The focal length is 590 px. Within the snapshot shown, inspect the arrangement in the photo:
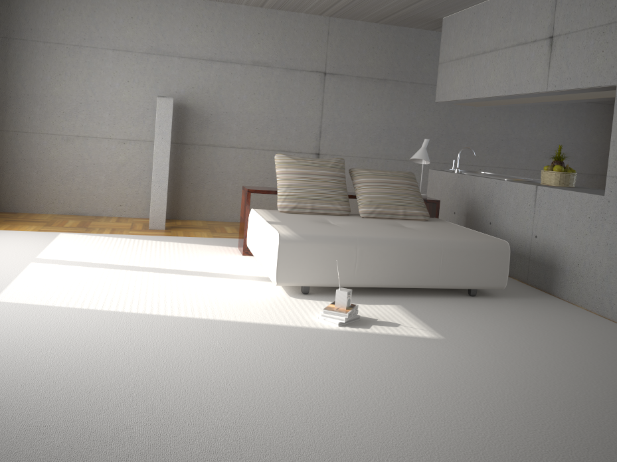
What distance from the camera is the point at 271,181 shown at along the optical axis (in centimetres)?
871

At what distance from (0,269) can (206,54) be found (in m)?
4.40

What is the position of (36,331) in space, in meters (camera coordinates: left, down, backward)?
(1.65, 0.60, -3.64)

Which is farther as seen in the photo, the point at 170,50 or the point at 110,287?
the point at 170,50

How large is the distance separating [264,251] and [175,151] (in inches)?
144

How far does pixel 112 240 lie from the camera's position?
6582mm

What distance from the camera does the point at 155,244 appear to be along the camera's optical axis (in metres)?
6.56

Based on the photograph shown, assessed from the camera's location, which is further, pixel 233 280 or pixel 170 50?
pixel 170 50

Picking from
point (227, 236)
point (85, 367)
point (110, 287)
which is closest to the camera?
point (85, 367)

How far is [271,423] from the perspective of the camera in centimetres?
275

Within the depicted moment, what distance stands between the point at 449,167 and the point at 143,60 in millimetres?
4946

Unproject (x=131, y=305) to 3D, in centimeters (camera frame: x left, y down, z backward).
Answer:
(127, 53, -430)

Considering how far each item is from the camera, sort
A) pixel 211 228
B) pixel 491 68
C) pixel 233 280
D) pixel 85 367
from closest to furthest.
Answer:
pixel 85 367, pixel 233 280, pixel 491 68, pixel 211 228

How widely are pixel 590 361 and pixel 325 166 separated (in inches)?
130

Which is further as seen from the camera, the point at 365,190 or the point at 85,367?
the point at 365,190

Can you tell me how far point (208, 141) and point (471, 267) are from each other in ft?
15.0

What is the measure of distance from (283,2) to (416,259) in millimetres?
4544

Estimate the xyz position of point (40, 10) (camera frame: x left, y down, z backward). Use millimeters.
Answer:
(3553, -2914, -7574)

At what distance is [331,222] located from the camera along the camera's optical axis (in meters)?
5.73

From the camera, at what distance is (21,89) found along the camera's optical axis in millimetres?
7692

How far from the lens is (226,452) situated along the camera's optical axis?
2.48 metres

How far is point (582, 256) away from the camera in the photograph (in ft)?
17.3

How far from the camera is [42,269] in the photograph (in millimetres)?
5111
